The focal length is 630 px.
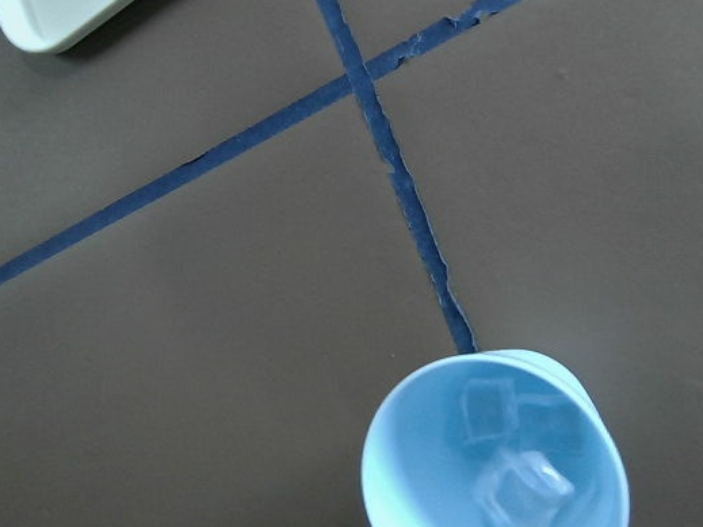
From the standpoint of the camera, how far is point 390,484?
0.21 metres

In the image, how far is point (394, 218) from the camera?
279 mm

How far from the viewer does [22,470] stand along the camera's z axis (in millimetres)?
369

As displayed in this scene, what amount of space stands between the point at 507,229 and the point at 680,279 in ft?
0.23

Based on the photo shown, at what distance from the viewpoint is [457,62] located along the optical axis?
0.875ft

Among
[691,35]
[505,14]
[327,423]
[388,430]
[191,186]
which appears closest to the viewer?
[388,430]

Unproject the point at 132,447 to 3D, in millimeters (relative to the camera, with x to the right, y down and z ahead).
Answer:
(-114, 96, 339)

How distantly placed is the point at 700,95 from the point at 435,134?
105mm

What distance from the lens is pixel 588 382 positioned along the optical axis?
0.25 metres

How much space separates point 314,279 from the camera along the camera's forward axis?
29.6 cm

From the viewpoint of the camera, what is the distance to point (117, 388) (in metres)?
0.34

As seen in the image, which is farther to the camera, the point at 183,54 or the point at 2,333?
the point at 2,333

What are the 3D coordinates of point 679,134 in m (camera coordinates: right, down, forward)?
(0.127, -0.050, 0.234)

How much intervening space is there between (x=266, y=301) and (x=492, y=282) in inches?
4.33

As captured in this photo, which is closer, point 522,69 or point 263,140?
point 522,69

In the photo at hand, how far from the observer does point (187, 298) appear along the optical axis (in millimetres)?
323

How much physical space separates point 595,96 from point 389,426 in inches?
6.01

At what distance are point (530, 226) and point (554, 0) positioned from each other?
9.4 centimetres

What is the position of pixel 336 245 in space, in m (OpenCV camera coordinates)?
(-0.007, -0.008, 0.291)

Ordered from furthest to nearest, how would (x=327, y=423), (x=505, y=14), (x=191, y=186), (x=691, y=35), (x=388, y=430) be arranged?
(x=191, y=186)
(x=327, y=423)
(x=505, y=14)
(x=691, y=35)
(x=388, y=430)

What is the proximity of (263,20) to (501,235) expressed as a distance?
0.16m

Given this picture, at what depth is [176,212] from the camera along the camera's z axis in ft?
1.07

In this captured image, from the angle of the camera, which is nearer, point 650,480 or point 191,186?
point 650,480
